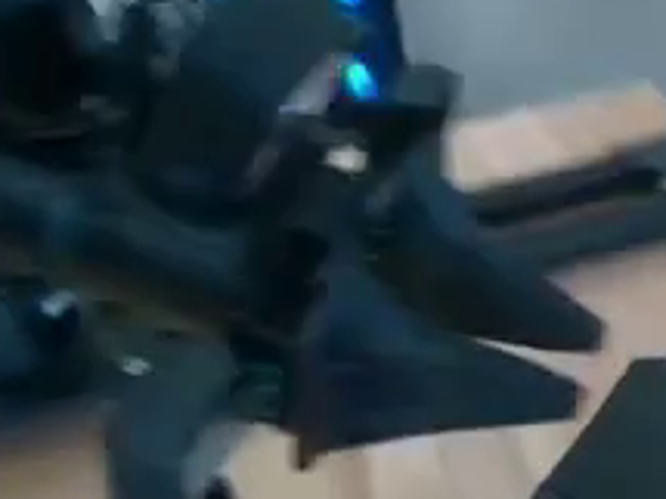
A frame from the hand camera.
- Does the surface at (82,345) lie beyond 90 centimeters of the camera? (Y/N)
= N
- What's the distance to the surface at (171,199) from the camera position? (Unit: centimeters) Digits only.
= 27.6
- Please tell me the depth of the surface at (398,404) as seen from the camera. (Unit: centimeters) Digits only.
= 27.8
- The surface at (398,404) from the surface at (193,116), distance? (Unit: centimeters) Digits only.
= 9.1
